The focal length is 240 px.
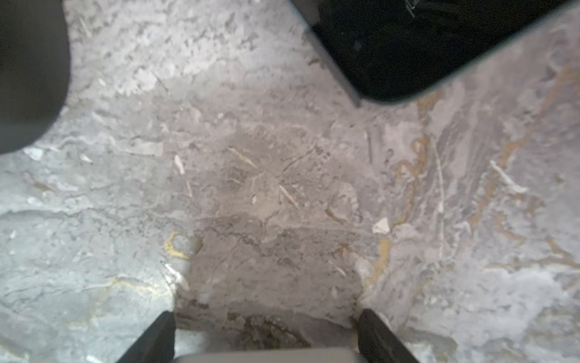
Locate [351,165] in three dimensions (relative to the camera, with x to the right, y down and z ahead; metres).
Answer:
(0.021, -0.005, 0.088)

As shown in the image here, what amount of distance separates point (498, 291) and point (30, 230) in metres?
0.183

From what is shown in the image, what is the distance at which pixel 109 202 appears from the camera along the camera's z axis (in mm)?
84

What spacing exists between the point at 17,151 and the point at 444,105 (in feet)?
0.499

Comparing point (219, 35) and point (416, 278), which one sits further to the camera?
point (416, 278)

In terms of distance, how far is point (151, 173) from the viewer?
3.29 inches

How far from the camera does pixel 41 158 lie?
0.080 metres

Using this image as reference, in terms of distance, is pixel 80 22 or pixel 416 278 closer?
pixel 80 22

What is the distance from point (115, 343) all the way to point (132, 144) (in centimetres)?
8.0

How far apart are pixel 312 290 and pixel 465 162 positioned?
0.228ft

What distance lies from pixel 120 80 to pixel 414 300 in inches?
5.21

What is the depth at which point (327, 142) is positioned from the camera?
8.6 cm

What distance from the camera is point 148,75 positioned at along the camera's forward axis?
78mm

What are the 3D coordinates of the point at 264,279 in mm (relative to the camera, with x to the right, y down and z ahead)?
(-11, 36, 93)

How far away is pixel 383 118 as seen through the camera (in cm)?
8.6

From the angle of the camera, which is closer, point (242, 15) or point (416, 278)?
point (242, 15)

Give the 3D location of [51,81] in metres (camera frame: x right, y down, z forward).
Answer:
(-0.083, -0.032, 0.075)

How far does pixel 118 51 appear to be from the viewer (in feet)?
0.249

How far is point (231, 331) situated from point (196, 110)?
0.082 meters

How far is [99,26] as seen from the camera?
0.074 m

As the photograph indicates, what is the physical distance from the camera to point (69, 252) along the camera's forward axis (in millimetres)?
86
